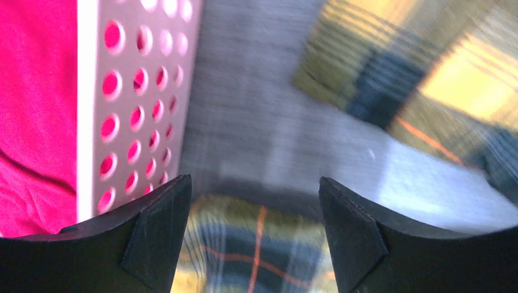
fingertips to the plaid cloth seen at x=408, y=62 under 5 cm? no
